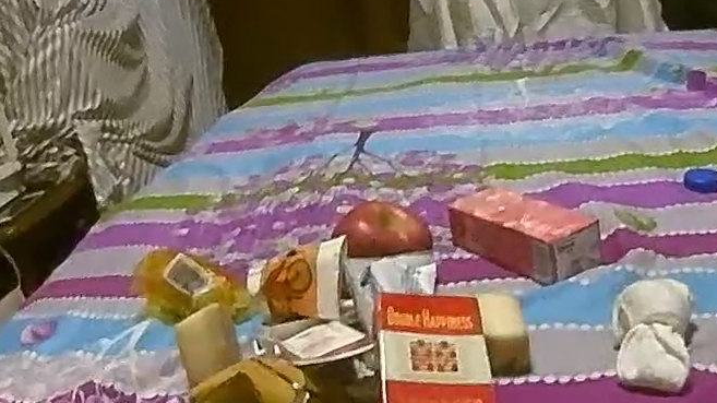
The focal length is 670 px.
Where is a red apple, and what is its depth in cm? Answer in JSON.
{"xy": [383, 226], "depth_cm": 48.9}
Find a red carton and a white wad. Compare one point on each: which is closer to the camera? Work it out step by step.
Red carton: at (438, 392), depth ≈ 32.3 cm
White wad: at (653, 338), depth ≈ 36.5 cm
Compare the depths: 32.3 < 36.5
Answer: red carton
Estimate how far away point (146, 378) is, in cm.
42.0
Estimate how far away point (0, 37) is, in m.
1.286
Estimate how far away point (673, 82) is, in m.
0.940
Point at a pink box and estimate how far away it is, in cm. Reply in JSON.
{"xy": [525, 234], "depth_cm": 50.0}
